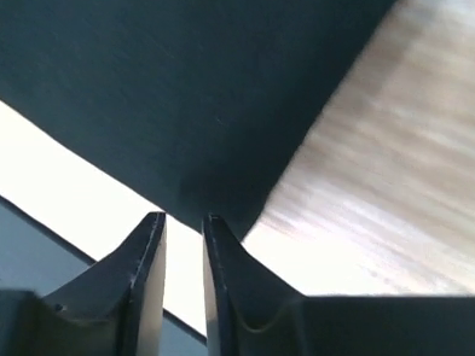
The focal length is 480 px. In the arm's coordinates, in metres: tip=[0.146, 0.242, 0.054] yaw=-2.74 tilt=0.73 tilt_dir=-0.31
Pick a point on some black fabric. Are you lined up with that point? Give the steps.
Black fabric: at (173, 23)
Going straight down, the gripper lands at: (238, 179)
Error right in the picture ≈ -0.026 m
Error up in the picture ≈ 0.054 m
Picture right, in the arm's axes = (cos(yaw), sin(yaw)) = (cos(-2.74), sin(-2.74)) = (-0.920, -0.391)
Picture up, in the arm's axes = (-sin(yaw), cos(yaw)) = (0.391, -0.920)
Move = error right × picture right + error up × picture up = -0.026 × (-0.920, -0.391) + 0.054 × (0.391, -0.920) = (0.045, -0.040) m
Goal = tip + move = (0.146, 0.242) + (0.045, -0.040) = (0.191, 0.202) m
Length of the move = √(0.045² + (-0.040)²) = 0.060 m
Lined up (within 0.02 m)? 0.060 ≥ 0.02, so no
